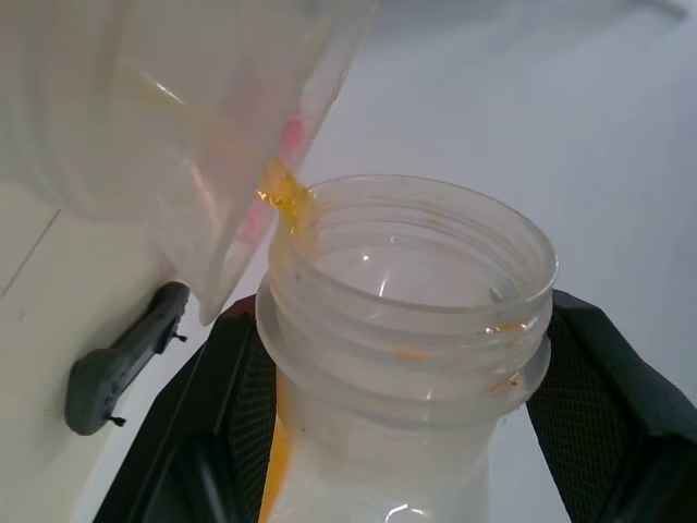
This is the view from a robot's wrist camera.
Report the depth value at the surface at (481, 418).
[a] 10.4 centimetres
[b] 15.7 centimetres
[c] 6.8 centimetres
Answer: c
What is the distance between the camera and the surface at (505, 340)?
[a] 1.2 centimetres
[b] 2.1 centimetres
[c] 3.9 centimetres
[d] 7.0 centimetres
Answer: d
Give the depth of the surface at (305, 381) relative to the camera.
[a] 1.8 centimetres
[b] 3.5 centimetres
[c] 6.9 centimetres
[d] 0.9 centimetres
Answer: c
What's the spatial distance between the surface at (481, 418) and the surface at (581, 438)?
Answer: 1.6 centimetres
